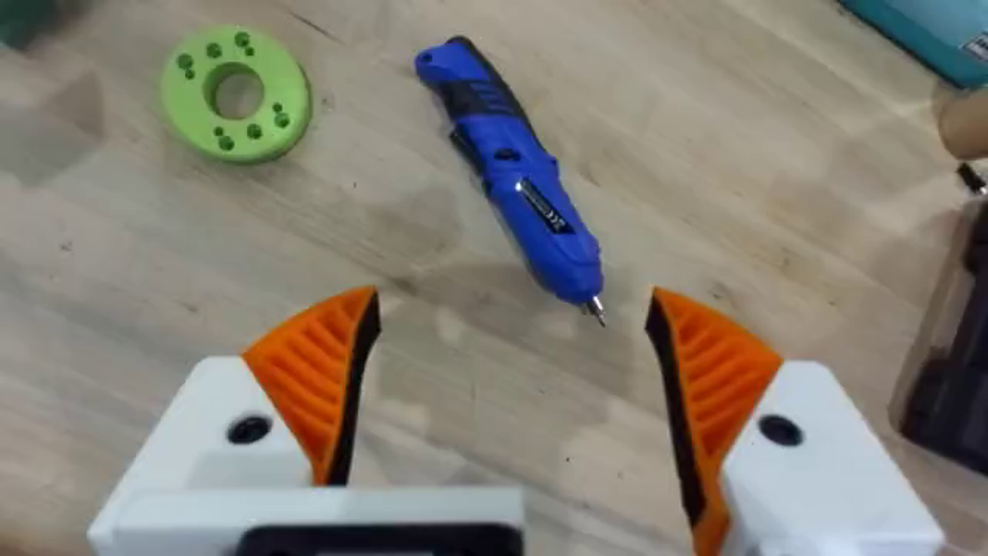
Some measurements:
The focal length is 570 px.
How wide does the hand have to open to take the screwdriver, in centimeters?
~5.5 centimetres
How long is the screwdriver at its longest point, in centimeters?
~22.5 centimetres
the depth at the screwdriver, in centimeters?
~39.0 centimetres
